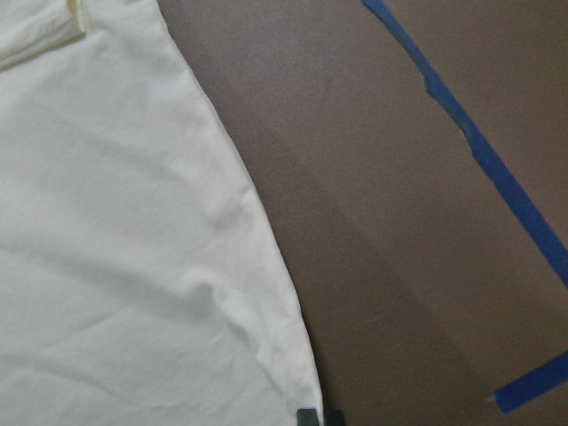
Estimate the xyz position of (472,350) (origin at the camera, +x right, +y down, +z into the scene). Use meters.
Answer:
(0.086, 0.063, 0.187)

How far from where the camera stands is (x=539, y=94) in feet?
0.672

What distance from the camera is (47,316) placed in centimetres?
22.2

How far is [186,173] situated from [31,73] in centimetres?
12.7

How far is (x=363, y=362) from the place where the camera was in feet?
0.635

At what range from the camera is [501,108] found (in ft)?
0.677

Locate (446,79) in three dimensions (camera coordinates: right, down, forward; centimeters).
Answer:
(8.4, -6.9, 21.4)

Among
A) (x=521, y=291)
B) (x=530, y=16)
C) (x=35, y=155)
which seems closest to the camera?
(x=521, y=291)

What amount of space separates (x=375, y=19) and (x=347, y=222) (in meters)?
0.115

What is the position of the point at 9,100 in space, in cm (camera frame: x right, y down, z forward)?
(-17.1, -6.9, 25.4)

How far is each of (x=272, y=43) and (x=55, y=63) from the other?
136 mm

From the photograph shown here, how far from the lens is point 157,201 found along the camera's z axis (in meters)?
0.224

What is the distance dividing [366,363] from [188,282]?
0.096 m

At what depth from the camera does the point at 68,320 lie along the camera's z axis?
220 mm

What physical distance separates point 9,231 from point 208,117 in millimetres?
133

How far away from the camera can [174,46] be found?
24.1cm

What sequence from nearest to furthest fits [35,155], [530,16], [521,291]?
[521,291]
[530,16]
[35,155]

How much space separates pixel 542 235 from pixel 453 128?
6.6cm

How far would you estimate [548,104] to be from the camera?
0.203 metres

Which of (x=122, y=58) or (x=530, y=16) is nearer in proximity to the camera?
(x=530, y=16)

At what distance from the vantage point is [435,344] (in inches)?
7.48

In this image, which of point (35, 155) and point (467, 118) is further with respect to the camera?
point (35, 155)

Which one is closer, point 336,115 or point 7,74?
point 336,115
